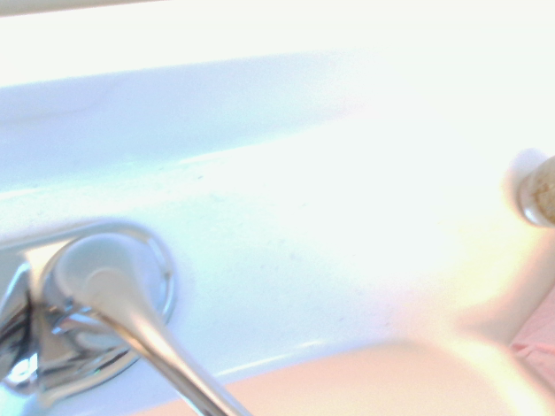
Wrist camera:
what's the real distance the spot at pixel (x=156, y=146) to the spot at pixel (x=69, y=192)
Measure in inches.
Roughly 1.5 inches.
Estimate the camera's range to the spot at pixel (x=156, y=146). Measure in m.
Roughly 0.221 metres.
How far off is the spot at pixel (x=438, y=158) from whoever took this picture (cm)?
Roughly 25.7 centimetres.
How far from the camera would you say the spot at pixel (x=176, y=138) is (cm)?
Roughly 22.3 centimetres.
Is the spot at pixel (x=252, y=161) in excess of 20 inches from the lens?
No.
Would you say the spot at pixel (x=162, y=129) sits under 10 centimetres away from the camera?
No.
